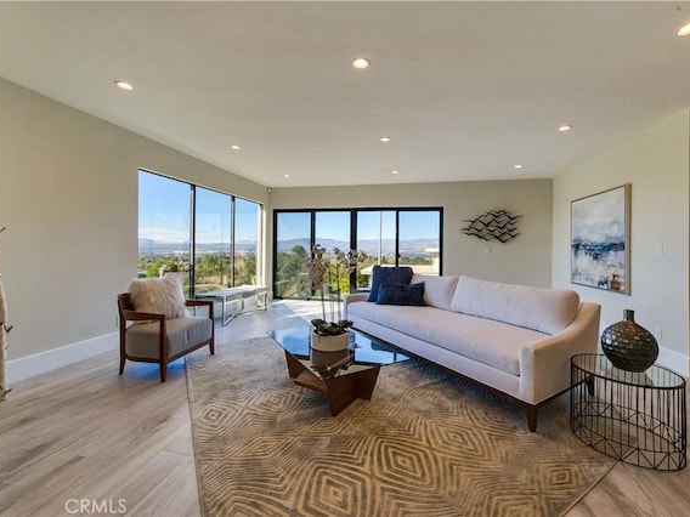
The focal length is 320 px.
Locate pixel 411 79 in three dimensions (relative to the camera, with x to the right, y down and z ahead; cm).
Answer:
(53, -142, 255)

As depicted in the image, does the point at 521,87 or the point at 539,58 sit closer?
the point at 539,58

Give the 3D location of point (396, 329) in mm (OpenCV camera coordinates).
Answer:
(568, 768, 3479)

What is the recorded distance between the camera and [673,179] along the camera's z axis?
308cm

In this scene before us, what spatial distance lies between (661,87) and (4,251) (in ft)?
18.7

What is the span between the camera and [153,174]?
4.43 metres

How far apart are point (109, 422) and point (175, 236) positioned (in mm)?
3059

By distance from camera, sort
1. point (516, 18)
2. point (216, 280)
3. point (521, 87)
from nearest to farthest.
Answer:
1. point (516, 18)
2. point (521, 87)
3. point (216, 280)

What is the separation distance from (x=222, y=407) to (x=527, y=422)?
216cm

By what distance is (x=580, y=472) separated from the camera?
1663mm

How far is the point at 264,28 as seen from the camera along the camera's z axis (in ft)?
6.64

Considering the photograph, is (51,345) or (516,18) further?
(51,345)

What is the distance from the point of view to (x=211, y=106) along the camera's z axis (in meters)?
3.16

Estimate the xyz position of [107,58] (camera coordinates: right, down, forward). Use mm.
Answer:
(-1705, -1442, 2429)

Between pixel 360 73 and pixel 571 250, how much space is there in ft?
15.0

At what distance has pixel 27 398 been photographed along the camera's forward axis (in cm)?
261

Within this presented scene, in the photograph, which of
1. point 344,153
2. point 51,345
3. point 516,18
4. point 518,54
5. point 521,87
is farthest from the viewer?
point 344,153

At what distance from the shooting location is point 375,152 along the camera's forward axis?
453cm

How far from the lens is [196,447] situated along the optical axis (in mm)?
1980

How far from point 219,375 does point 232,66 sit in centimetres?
261

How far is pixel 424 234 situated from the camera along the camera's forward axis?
6645 mm

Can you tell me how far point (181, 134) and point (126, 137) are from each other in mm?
614
